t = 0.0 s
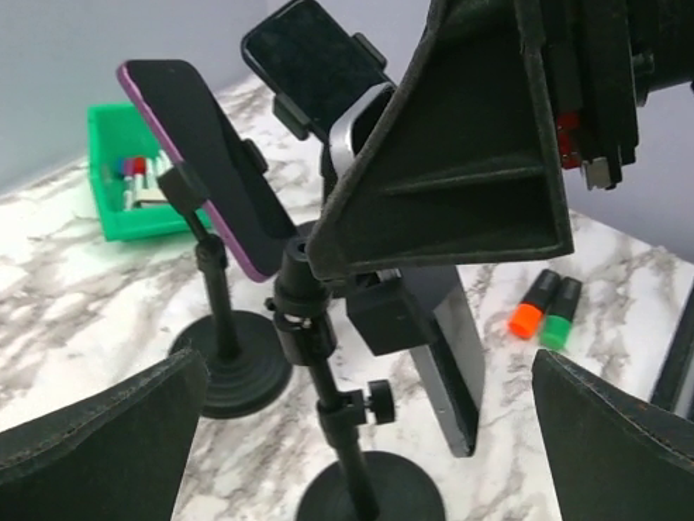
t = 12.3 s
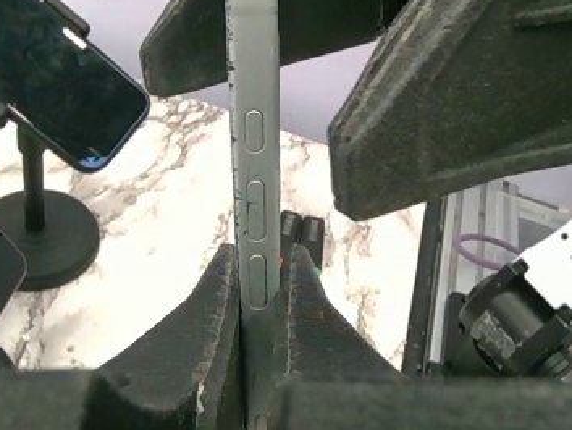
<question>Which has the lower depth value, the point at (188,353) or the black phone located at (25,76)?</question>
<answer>the point at (188,353)</answer>
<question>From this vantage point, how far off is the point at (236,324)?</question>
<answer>10.1 cm</answer>
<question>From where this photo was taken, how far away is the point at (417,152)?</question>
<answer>9.1 cm</answer>
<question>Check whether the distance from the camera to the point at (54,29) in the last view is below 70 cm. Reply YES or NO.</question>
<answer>YES</answer>
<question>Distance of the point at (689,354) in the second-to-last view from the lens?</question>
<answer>54.5 cm</answer>
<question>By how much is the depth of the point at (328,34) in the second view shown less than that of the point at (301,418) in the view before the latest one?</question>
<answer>30.0 cm</answer>
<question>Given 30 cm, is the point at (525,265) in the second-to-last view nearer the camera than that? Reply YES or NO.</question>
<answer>NO</answer>
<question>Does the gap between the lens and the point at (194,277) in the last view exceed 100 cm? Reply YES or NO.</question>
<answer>NO</answer>
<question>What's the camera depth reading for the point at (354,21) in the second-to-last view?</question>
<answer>81.3 cm</answer>
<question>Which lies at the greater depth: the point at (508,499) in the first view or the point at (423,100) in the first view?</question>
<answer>the point at (508,499) in the first view</answer>
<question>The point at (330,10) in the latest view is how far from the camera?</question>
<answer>17.1 cm</answer>
